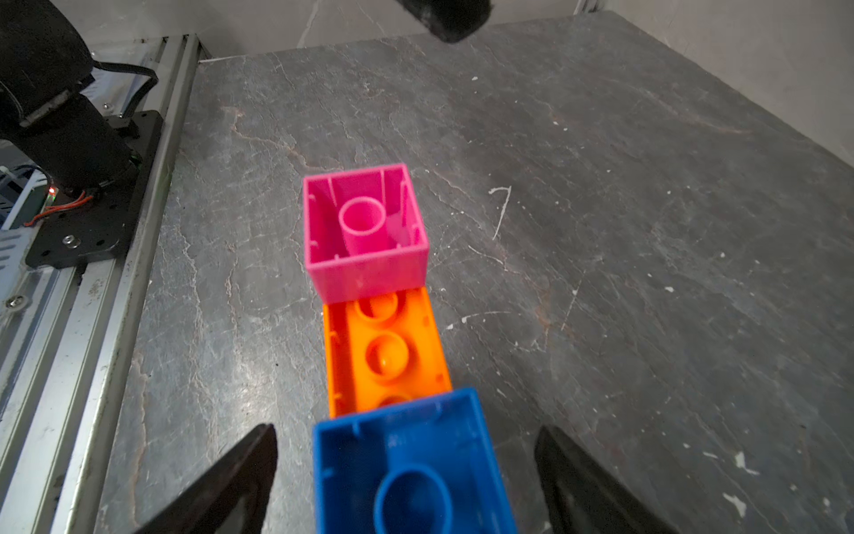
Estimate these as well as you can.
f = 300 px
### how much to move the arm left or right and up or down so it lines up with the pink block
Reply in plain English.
The offset is 14 mm left and 58 mm up.

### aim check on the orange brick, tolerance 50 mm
yes

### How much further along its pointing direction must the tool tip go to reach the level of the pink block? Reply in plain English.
Estimated 16 mm.

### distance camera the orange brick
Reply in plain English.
Around 87 mm.

